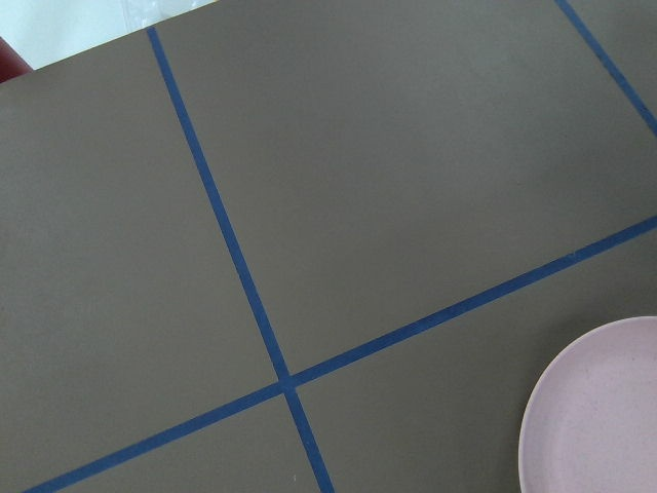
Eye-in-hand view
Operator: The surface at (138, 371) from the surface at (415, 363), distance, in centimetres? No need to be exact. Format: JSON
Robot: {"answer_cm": 21}
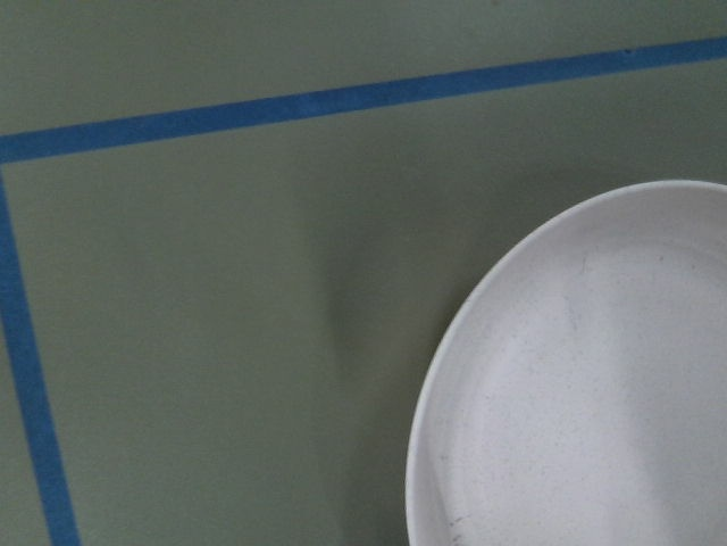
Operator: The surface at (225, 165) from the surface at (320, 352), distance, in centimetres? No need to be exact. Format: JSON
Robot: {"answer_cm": 8}
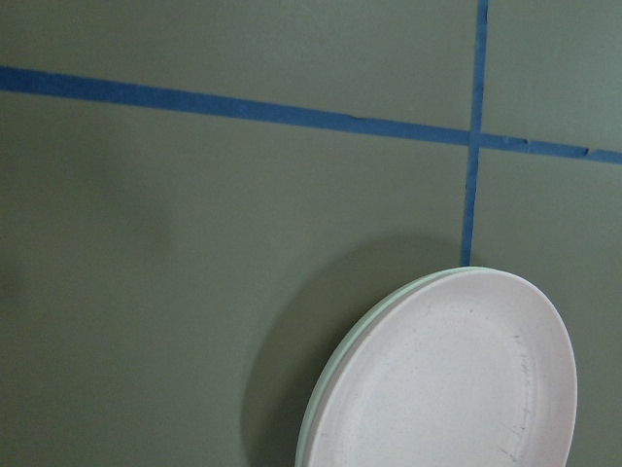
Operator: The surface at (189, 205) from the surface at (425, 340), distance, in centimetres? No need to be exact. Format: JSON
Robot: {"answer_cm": 17}
